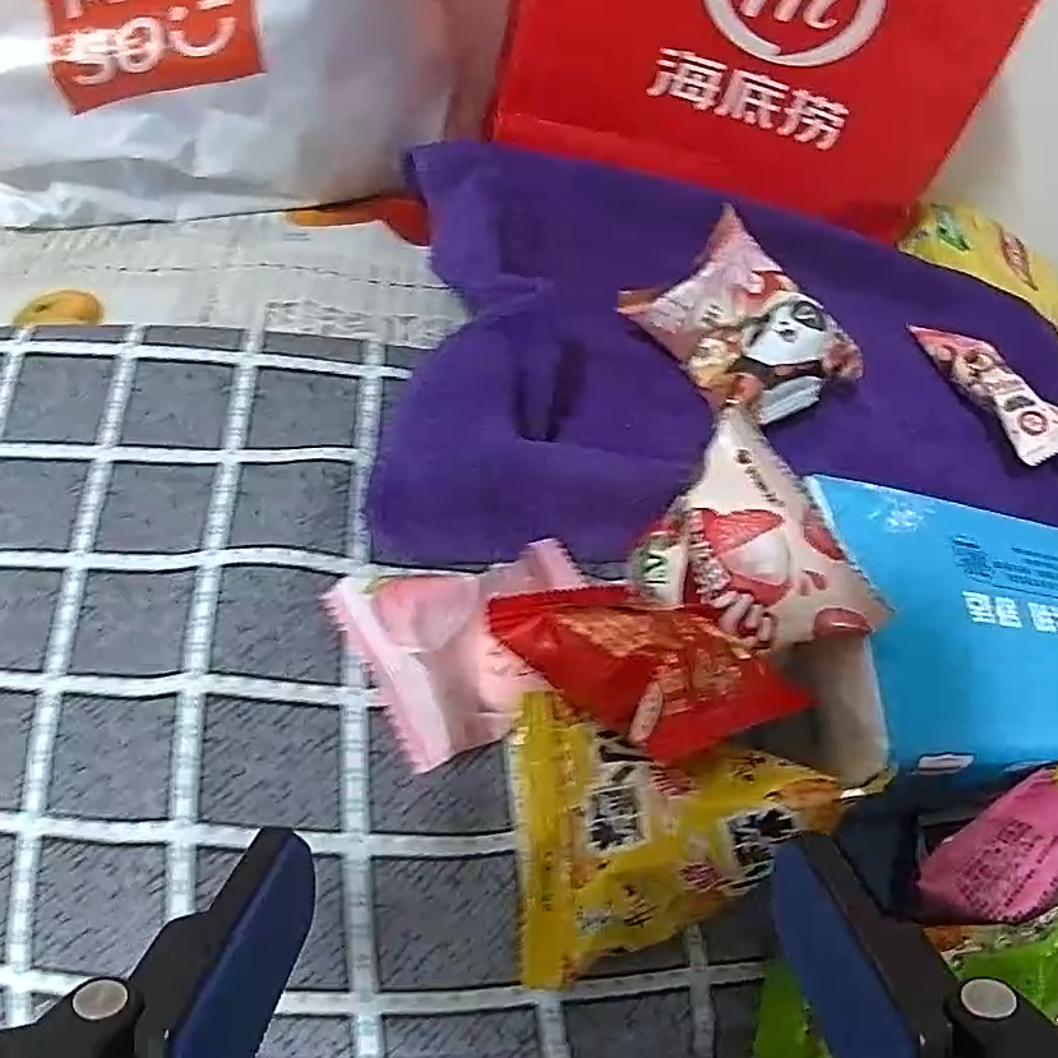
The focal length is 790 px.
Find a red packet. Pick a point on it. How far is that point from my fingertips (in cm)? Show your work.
Where the fingertips would meet: at (541, 843), depth: about 13.1 cm
Red packet: at (647, 671), depth: about 16.7 cm
Forward = object depth - fingertip depth = 16.7 - 13.1 = 3.6 cm
Right of the fingertips: about 2.3 cm
Down from the fingertips: about -2.8 cm
Distance = sqrt(forward^2 + right^2 + down^2) = sqrt(3.6^2 + 2.3^2 + (-2.8)^2) = 5.1 cm
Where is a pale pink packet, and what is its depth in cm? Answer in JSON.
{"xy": [417, 659], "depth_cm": 18.3}
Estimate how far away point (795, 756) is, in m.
0.201
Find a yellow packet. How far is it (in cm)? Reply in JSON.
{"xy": [634, 837], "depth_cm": 16.3}
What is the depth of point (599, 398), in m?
0.275
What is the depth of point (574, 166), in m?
0.318
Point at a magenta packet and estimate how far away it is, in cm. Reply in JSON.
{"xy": [1043, 876], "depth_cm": 16.0}
